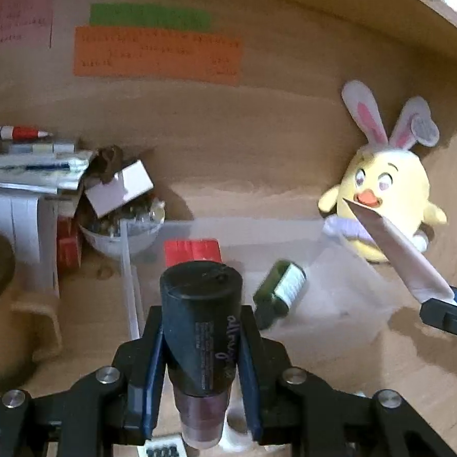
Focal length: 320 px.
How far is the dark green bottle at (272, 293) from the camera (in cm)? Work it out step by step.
True span ≈ 4.0 cm
Endpoints: (260, 285), (292, 306)
Apparent span = sqrt((292 - 260)^2 + (306 - 285)^2) = 38 px
Distance from the camera = focal length * true span / apparent span = 320 * 4.0 / 38 = 33.7 cm
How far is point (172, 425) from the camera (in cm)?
22.1
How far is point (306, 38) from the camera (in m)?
0.359
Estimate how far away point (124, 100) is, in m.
0.355
